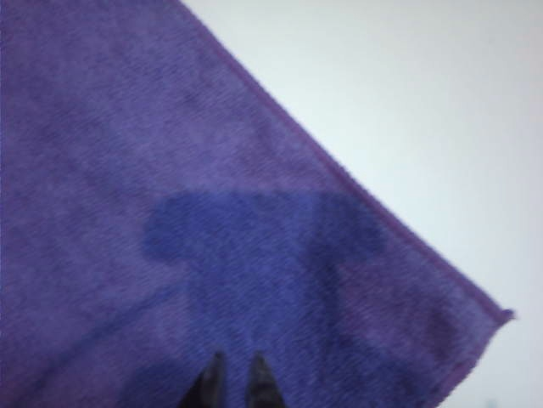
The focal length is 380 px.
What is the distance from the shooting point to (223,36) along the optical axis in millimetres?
167

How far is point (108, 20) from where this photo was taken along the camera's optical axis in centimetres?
15.8

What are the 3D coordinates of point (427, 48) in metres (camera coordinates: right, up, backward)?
(0.072, 0.073, -0.185)

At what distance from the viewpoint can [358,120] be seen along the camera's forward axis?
17.1 centimetres

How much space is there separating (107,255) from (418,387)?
122 millimetres

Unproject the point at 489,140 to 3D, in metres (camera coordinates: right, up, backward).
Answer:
(0.100, 0.029, -0.181)

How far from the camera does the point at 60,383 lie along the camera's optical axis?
128 millimetres

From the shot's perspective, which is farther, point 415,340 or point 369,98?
point 369,98

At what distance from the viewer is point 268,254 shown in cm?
14.9

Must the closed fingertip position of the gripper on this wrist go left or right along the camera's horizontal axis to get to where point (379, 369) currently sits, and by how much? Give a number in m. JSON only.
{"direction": "right", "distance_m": 0.046}

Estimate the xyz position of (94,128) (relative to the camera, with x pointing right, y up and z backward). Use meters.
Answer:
(-0.069, 0.028, -0.147)

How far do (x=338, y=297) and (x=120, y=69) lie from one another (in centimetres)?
12.3

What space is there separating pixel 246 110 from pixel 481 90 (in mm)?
114

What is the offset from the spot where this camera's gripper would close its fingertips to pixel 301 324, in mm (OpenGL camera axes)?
(18, -8, -47)

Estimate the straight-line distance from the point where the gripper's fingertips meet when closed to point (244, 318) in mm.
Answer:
46

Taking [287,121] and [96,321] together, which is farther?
[287,121]

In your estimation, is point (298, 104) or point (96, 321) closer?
point (96, 321)

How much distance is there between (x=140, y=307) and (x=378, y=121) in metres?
0.124

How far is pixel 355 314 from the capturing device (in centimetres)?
14.3

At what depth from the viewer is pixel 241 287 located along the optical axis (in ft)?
0.473

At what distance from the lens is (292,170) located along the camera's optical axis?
15.8 cm

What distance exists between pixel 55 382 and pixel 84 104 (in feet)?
0.325

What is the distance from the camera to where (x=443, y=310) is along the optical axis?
0.146m

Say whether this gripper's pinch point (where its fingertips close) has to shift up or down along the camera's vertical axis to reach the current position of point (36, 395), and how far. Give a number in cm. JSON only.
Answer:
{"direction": "down", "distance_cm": 2.6}

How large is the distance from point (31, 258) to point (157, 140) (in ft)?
0.199
